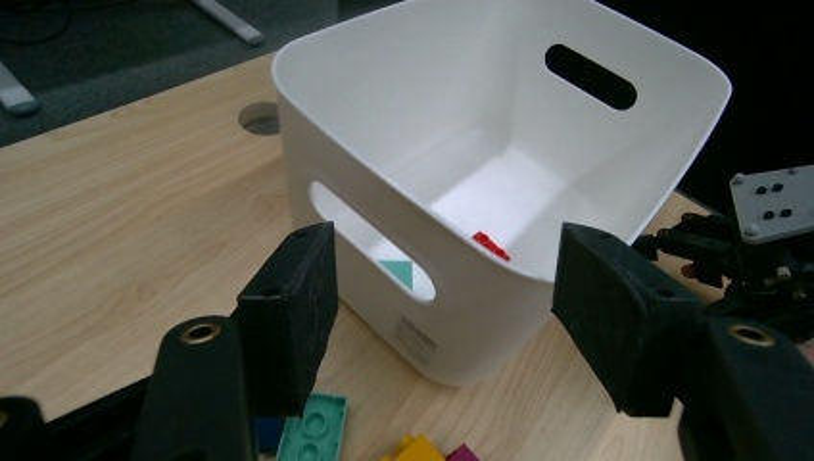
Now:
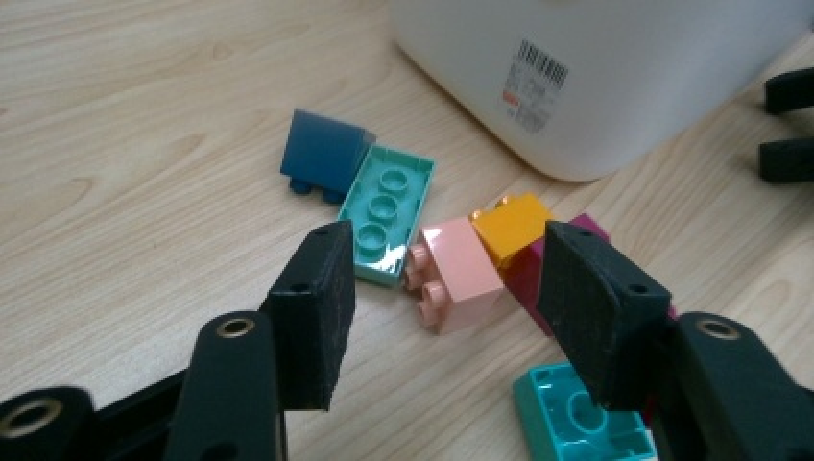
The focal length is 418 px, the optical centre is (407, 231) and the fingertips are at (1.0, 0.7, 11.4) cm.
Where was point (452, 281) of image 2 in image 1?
out of view
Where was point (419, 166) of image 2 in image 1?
[334, 401]
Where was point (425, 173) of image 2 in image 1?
[340, 408]
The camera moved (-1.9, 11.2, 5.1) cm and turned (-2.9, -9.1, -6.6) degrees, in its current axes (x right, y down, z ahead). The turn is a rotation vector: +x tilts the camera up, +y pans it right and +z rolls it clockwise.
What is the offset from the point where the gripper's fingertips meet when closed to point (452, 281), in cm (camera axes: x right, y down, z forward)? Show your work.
In image 1: out of view, so can't triangulate
Depth by eye ≈ 14.2 cm
Right of the camera = (x − centre x) × depth ÷ focal length = (452 − 407) × 14.2 ÷ 418 = 1.5 cm
Down from the camera = (y − centre y) × depth ÷ focal length = (281 − 231) × 14.2 ÷ 418 = 1.7 cm
From the fingertips = (right, down, depth) − fingertips = (1.5, 1.7, 14.2) − (1.0, 0.7, 11.4) = (0.5, 1.0, 2.8) cm
Would the fingertips close on that exact spot? no
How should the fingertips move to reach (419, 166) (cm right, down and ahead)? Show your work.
In image 1: (334, 401)
Lens distortion: small
Without the rotation = (334, 401) rotated by (2.9, 9.1, 6.6) degrees = (385, 369)
Parallax in y = 369 − 166 = 203 px
Pixels from centre = 369 − 231 = 138 px
Depth = (focal length × move down − pixels from centre × move ahead) ÷ parallax = (418 × 11.2 − 138 × 5.1) ÷ 203 = (4681.6 − 703.8) ÷ 203 = 3977.8 ÷ 203 = 19.6 cm
Right of the camera = (x − centre x) × depth ÷ focal length = (419 − 407) × 19.6 ÷ 418 = 0.6 cm
Down from the camera = (y − centre y) × depth ÷ focal length = (166 − 231) × 19.6 ÷ 418 = -3.0 cm
From the fingertips = (right, down, depth) − fingertips = (0.6, -3.0, 19.6) − (1.0, 0.7, 11.4) = (-0.4, -3.7, 8.2) cm
Would the fingertips close on that exact spot? no
